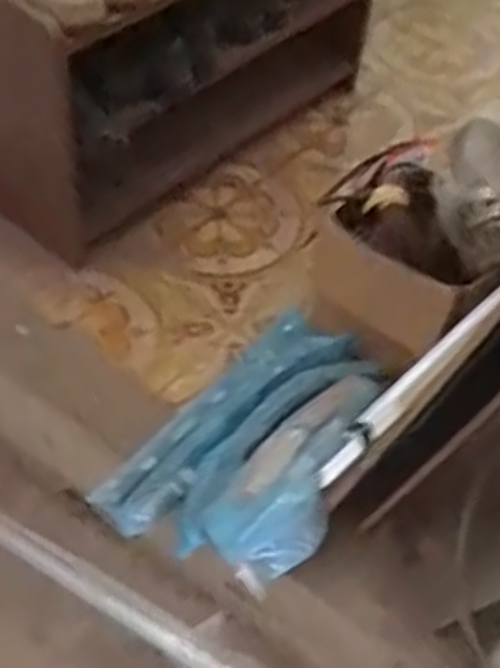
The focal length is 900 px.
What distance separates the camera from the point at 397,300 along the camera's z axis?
1415 millimetres

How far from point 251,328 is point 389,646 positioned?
1.926 feet

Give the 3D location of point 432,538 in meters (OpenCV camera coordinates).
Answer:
(0.254, 0.284, 1.217)

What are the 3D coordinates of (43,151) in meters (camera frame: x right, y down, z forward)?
(-0.345, -0.302, 1.555)

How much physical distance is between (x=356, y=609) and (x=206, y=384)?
0.422 metres

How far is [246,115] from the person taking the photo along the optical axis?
66.23 inches

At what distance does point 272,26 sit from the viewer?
1644 millimetres

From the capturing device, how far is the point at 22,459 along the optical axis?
1.649 metres

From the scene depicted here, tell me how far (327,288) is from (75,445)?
538mm

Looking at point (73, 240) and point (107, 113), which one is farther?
point (73, 240)

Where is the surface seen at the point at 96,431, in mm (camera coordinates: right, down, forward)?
(-274, 175, 1588)

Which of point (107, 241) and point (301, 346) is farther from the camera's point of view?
point (107, 241)

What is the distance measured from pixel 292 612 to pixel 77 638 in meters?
0.383

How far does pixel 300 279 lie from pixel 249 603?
546 millimetres

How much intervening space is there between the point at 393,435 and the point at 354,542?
319mm

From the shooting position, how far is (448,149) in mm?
1341

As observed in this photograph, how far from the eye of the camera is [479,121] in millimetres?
1291

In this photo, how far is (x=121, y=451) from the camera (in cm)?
158.8

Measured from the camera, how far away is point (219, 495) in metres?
1.275

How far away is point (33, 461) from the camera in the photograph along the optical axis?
1.646m

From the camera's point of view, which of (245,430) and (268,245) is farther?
(268,245)

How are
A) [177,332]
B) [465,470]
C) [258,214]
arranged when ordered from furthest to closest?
[258,214] > [177,332] > [465,470]

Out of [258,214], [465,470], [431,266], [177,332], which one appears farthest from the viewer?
[258,214]
